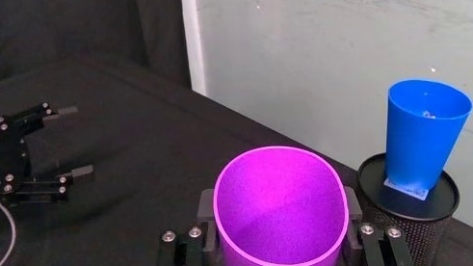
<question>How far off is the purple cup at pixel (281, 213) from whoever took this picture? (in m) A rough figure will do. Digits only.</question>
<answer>0.17</answer>
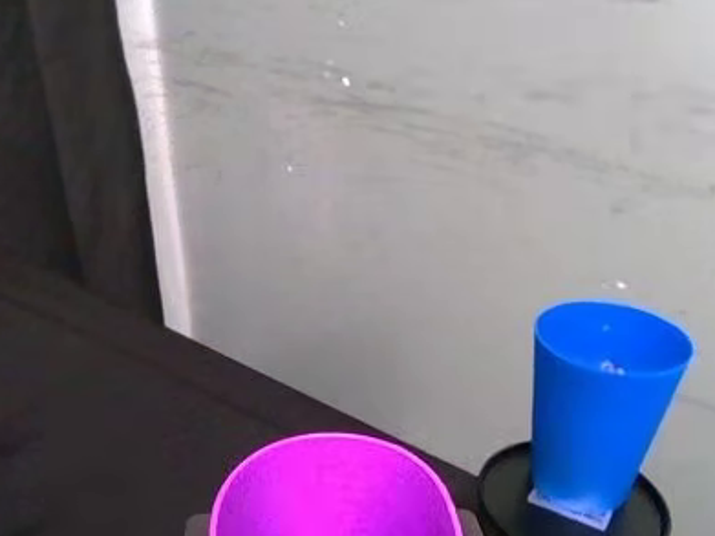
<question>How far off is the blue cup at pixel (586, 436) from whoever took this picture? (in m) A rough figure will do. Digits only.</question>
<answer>0.30</answer>
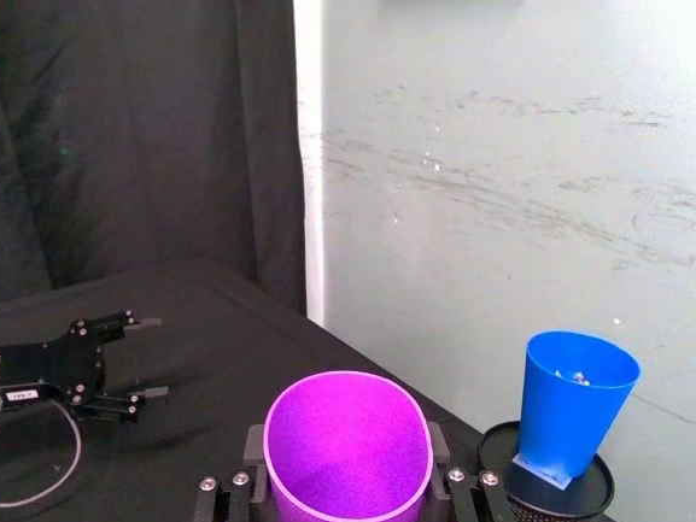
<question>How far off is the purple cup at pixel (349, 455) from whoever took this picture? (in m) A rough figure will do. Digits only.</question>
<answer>0.17</answer>
